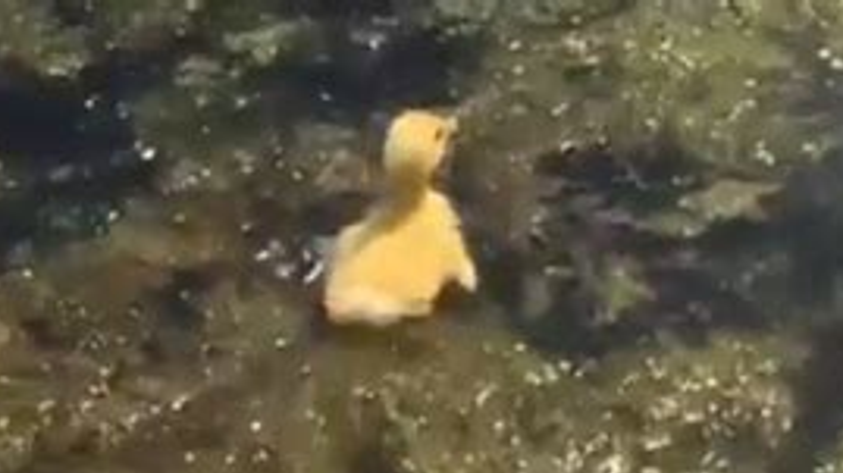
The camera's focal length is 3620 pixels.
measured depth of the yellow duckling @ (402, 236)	7.1 feet
